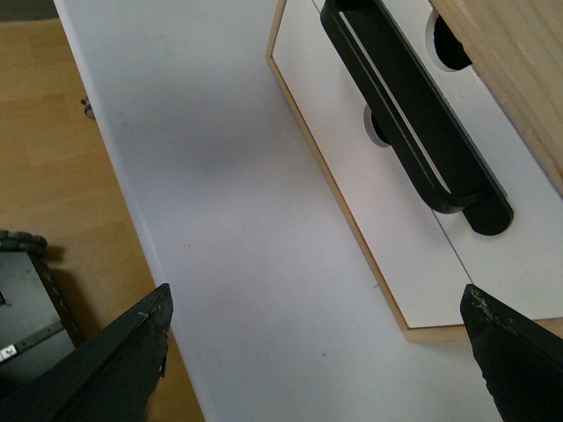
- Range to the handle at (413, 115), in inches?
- 8.6 inches
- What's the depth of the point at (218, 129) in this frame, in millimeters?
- 379 millimeters
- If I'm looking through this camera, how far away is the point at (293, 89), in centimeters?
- 38.6 centimeters
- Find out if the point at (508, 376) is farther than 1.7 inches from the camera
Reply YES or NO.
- YES
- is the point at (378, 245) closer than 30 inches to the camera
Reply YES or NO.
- YES
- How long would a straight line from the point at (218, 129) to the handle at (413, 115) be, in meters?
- 0.222 meters
